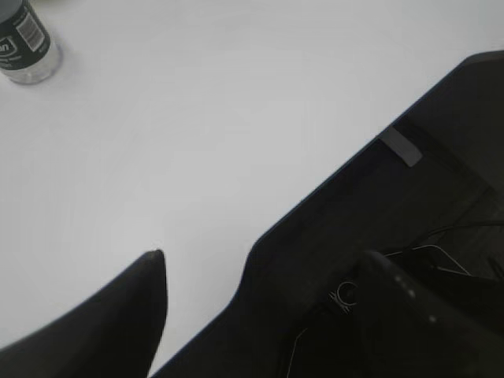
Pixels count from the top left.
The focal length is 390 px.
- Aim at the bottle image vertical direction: Up
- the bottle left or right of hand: Left
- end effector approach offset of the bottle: 278 millimetres
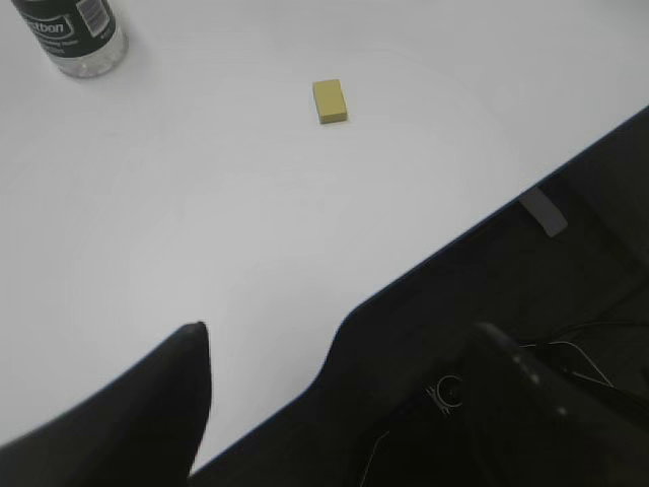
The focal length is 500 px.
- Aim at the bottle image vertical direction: Up
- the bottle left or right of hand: Left
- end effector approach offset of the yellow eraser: 292 millimetres
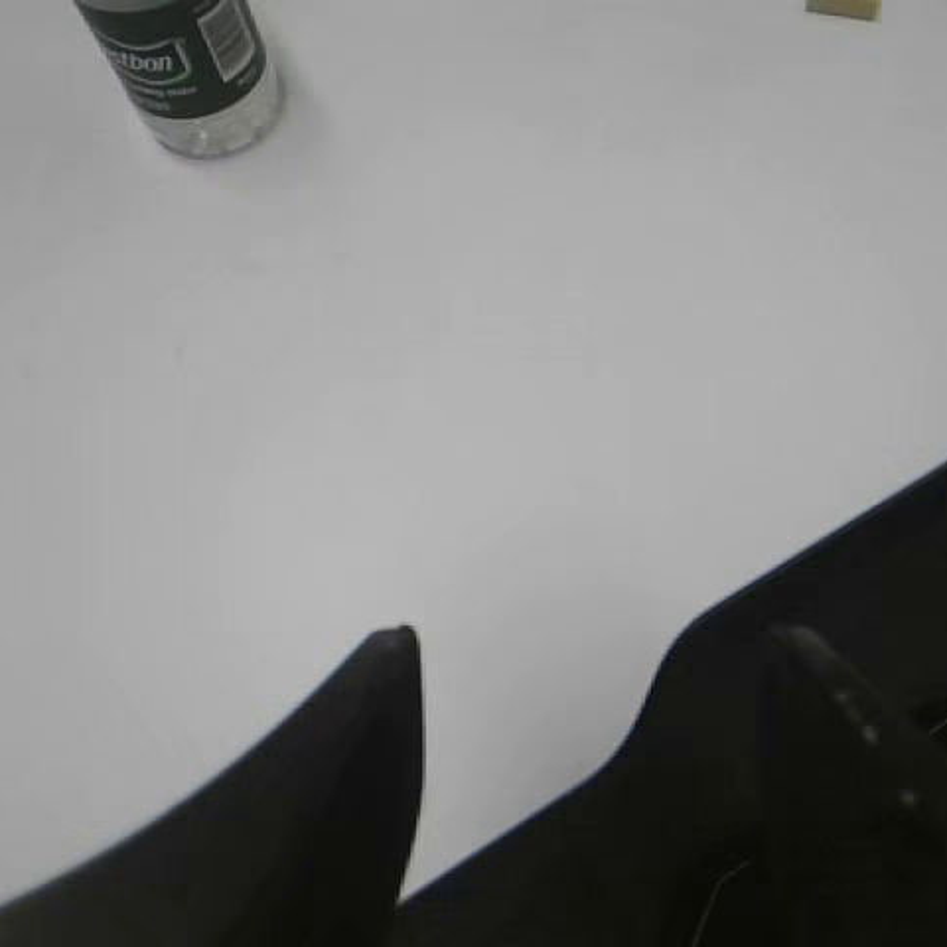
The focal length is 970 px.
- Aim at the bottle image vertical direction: Up
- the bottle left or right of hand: Left
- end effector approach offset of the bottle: 290 millimetres
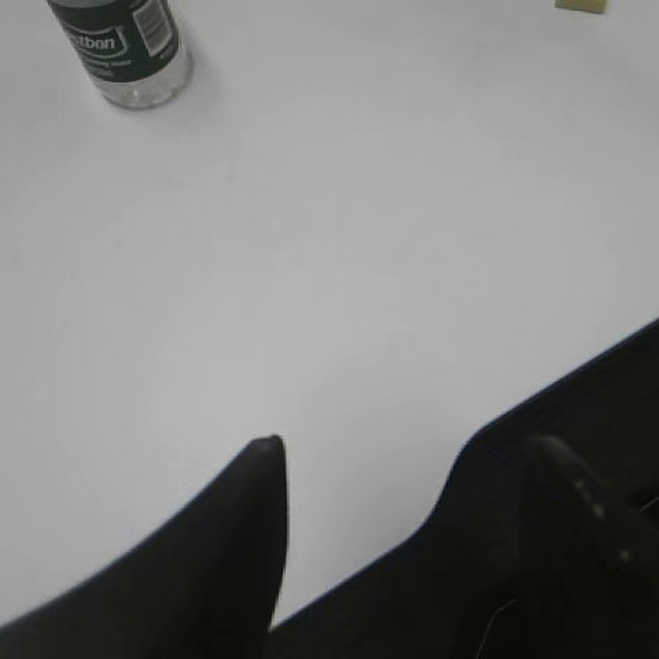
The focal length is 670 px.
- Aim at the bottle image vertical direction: Up
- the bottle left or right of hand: Left
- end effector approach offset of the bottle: 290 millimetres
